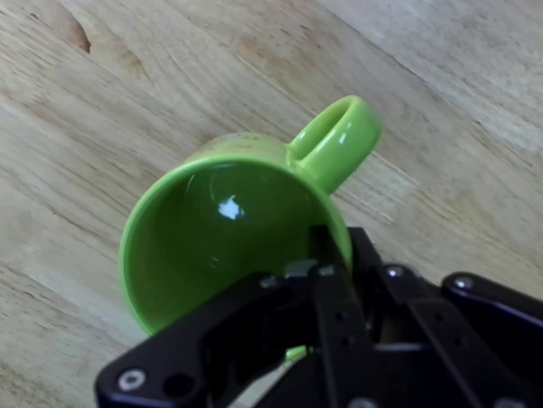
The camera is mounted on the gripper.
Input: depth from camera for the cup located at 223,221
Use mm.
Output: 238 millimetres
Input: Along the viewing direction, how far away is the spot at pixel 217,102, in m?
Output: 0.261 metres
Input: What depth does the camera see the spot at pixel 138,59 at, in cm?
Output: 25.5 centimetres
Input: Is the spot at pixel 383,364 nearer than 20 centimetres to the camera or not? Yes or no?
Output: Yes
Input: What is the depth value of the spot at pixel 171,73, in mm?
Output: 257 millimetres
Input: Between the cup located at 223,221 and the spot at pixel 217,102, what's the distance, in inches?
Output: 3.1 inches
